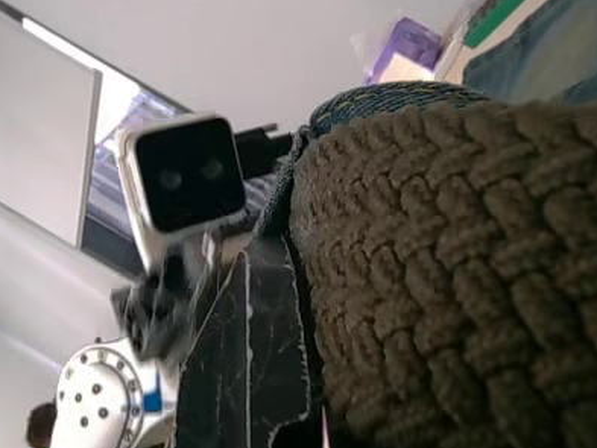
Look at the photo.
[request] I'm checking: the point at (480, 196) further than 10 centimeters from the camera? Write 1 for yes and 0 for no.
[reply] 0
[request] need distance the point at (154, 179) to the point at (424, 213)
Report lengths in centimeters.
[reply] 17.6 centimeters
[request] Find out if the point at (119, 401) is farther than 40 centimeters from the camera
Write 1 for yes and 0 for no.
[reply] 0
